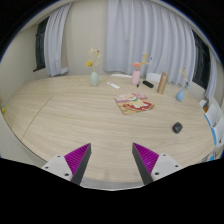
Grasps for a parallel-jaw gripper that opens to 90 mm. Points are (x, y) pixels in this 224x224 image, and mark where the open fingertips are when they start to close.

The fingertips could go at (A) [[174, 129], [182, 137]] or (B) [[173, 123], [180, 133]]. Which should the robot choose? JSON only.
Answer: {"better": "B", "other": "finger_hits_object"}

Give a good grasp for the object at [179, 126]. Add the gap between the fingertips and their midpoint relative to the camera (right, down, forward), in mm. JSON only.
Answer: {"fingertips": [[173, 123], [181, 132]], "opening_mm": 82, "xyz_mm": [403, 102, 422]}

